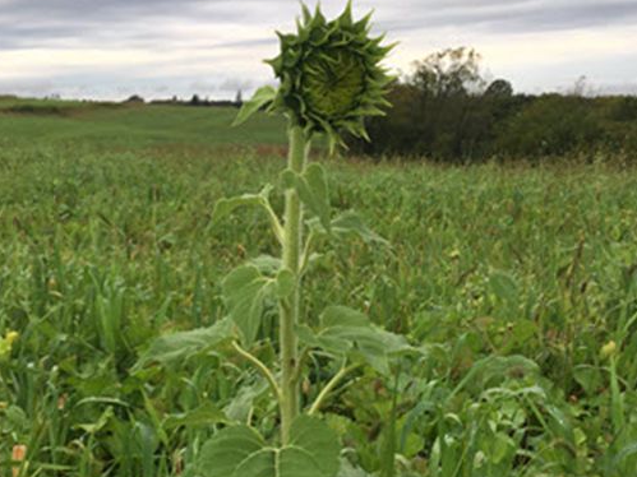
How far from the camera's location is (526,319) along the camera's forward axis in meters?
3.33

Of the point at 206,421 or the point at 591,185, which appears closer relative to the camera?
the point at 206,421

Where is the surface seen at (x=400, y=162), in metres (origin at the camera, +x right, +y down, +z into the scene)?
(1.42, -1.32, 13.28)

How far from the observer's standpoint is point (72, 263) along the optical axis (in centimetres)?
422

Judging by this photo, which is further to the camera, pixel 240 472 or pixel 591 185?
pixel 591 185

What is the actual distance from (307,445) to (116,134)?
122ft

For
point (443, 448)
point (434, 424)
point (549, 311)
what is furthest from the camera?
point (549, 311)

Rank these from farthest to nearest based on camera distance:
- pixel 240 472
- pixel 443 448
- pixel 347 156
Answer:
1. pixel 347 156
2. pixel 443 448
3. pixel 240 472

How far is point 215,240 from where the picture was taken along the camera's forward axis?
570 centimetres

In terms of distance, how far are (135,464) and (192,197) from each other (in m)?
5.96

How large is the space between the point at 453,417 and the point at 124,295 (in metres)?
1.61

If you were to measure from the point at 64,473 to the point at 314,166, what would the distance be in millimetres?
1479

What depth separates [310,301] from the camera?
3656mm

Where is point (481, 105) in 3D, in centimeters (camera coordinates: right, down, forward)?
(605, -494, 2836)

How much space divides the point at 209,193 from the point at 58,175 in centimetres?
230

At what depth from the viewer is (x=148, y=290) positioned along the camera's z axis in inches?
151

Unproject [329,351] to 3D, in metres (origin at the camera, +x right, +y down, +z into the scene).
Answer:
(0.02, 0.23, 1.55)

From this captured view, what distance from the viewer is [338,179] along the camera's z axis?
9436mm

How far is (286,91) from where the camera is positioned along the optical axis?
1.33 m

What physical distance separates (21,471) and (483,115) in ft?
91.0

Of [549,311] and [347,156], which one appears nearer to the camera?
[549,311]

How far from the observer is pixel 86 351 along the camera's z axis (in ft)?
9.94

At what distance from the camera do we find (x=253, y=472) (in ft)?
4.42
